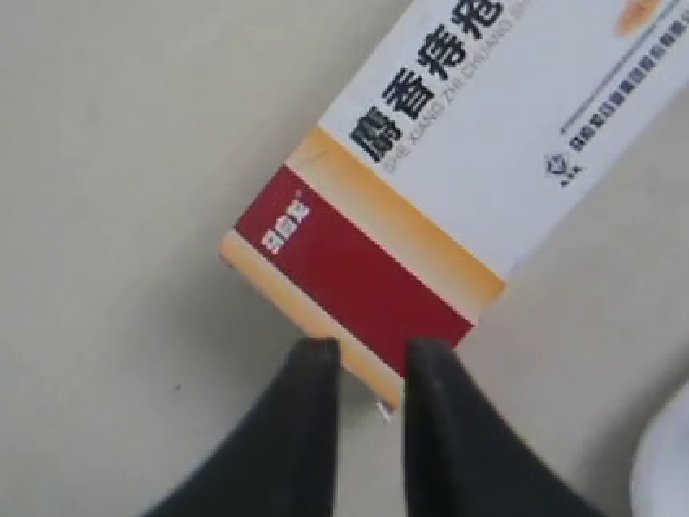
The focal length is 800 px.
What's the distance to the surface at (473, 498) from the camera position? Reply in plain English. Answer: In camera coordinates, the surface at (473, 498) has a depth of 0.078 m.
Does the surface at (316, 508) fall at a range of less than 0.2 m from the camera? Return a boolean. Answer: True
From the camera's point of view, is the box at pixel (481, 124) or the surface at (168, 436) farther away? Reply in plain English. Answer: Of the surface at (168, 436) and the box at pixel (481, 124), the camera is farther from the surface at (168, 436).
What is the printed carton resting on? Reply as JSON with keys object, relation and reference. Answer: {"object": "printed carton", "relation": "on", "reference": "light-coloured surface"}
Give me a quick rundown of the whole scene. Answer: A white, orange and dark red carton with Chinese text lies at an angle on a plain light surface, running out of frame at the upper right. Two blurry dark gripper fingers come up from the bottom edge near its end. Part of a white rounded object shows at the lower right edge.
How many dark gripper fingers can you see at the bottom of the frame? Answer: There are two dark gripper fingers.
How far is the surface at (116, 249) from me, looking through this camera? Reply in plain English. Answer: The camera sees the surface at (116, 249) at a depth of 0.242 m.
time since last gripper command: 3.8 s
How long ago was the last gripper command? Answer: The last gripper command was 3.8 s ago.
